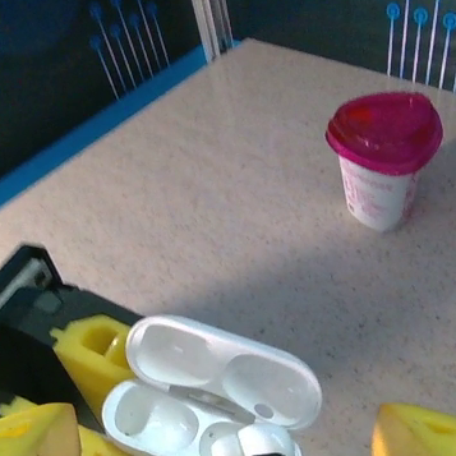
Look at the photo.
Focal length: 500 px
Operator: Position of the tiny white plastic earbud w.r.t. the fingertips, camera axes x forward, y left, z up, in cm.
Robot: [3.7, -0.9, -2.1]
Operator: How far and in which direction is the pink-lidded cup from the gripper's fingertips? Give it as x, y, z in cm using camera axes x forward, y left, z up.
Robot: [32.7, -14.0, 12.6]
